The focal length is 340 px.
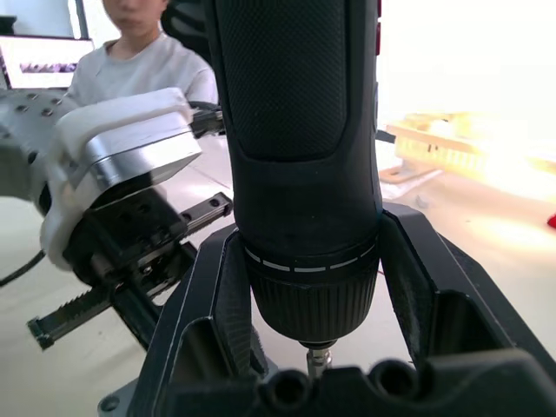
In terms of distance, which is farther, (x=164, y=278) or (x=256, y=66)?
(x=164, y=278)

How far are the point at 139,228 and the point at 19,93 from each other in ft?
0.40

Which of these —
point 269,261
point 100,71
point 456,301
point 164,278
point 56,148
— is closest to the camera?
point 456,301

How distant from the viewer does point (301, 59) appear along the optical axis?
0.06 meters

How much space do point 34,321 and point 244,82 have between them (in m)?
0.15

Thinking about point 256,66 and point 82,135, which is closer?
point 256,66

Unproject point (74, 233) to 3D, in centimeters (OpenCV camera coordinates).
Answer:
(-8.5, 1.1, 14.0)

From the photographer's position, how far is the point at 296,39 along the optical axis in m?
0.06

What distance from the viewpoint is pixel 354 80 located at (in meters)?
0.06

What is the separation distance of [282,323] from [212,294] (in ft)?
0.11

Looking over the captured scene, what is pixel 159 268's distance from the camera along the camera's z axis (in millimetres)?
157

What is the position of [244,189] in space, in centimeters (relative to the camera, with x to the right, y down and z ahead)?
(-0.8, -0.4, 7.9)

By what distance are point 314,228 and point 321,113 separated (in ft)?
0.08

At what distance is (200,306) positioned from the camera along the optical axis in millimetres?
64

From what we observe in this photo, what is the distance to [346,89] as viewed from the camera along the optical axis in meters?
0.06

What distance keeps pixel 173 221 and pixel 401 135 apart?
1.386ft

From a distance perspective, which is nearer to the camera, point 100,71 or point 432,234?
point 432,234

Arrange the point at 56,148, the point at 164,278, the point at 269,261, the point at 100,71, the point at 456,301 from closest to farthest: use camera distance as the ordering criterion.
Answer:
the point at 456,301 → the point at 269,261 → the point at 56,148 → the point at 164,278 → the point at 100,71

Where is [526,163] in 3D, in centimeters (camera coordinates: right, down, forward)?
(27.8, -4.7, 37.2)

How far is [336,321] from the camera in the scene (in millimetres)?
89

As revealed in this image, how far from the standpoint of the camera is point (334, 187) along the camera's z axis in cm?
7.2

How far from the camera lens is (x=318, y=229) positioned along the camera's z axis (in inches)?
2.98
